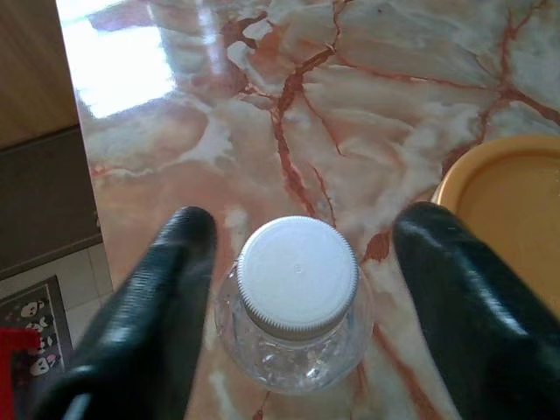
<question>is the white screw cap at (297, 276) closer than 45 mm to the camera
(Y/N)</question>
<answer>N</answer>
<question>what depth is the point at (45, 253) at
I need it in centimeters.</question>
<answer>About 103 cm from the camera.</answer>
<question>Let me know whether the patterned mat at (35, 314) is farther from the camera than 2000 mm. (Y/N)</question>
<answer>N</answer>
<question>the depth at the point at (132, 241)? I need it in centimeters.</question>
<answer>Roughly 23 cm.</answer>
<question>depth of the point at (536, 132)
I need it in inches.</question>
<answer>I'd estimate 11 in.</answer>
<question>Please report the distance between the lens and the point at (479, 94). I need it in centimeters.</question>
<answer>Roughly 29 cm from the viewpoint.</answer>
